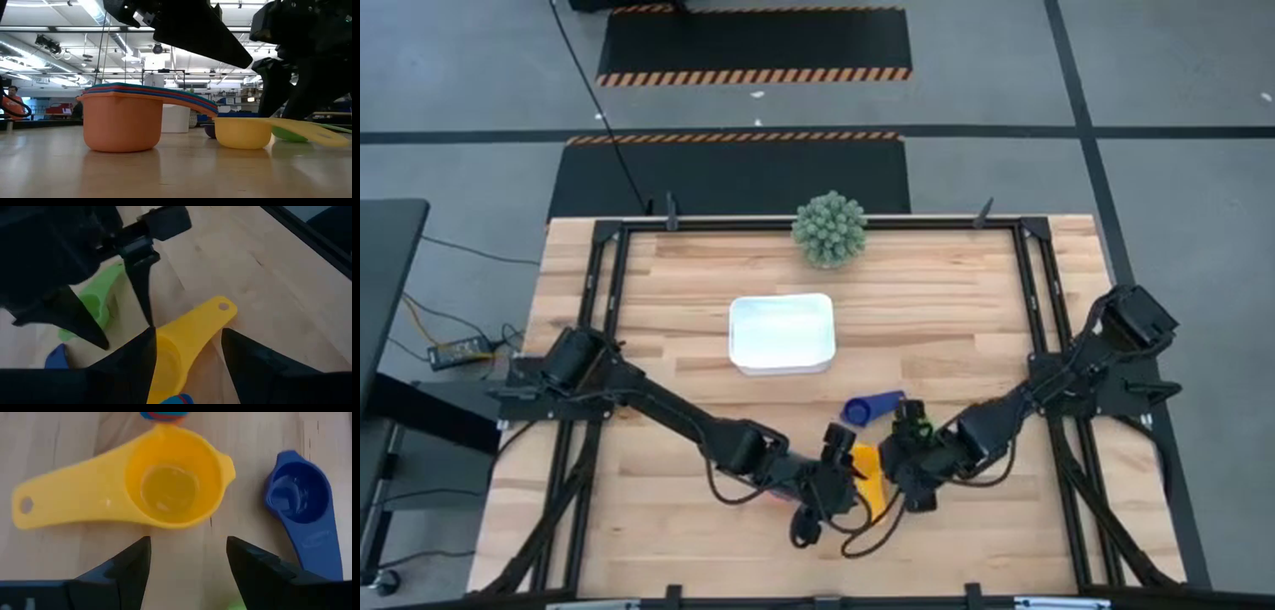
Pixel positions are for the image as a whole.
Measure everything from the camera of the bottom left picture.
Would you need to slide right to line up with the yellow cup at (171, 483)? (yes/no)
No
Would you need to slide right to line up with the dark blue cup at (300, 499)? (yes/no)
Yes
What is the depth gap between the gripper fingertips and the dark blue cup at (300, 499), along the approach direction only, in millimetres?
50 millimetres
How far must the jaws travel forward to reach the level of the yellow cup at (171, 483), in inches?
1.7 inches
